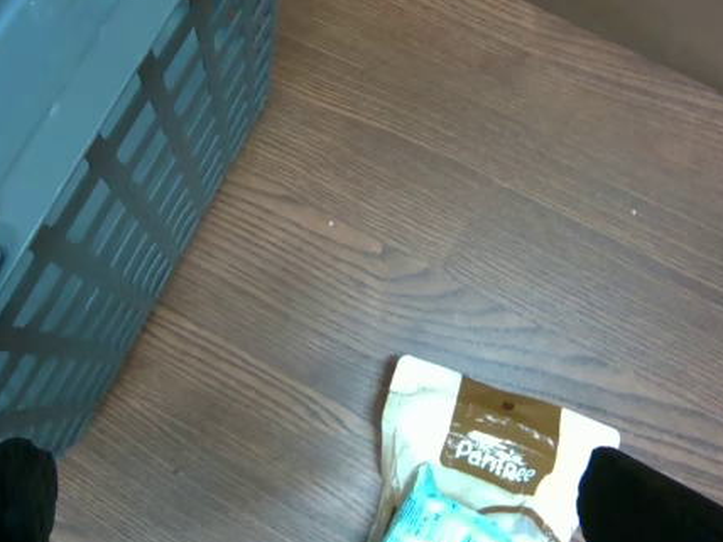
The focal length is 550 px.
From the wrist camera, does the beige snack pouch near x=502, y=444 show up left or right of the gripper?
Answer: Right.
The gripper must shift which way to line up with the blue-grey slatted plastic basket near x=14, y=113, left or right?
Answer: Left.
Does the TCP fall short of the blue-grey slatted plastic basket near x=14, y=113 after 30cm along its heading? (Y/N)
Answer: Y.
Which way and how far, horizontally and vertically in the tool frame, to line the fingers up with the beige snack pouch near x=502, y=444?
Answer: Right by 12.4cm, down by 18.1cm.
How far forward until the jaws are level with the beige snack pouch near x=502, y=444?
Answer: Roughly 20.1cm.
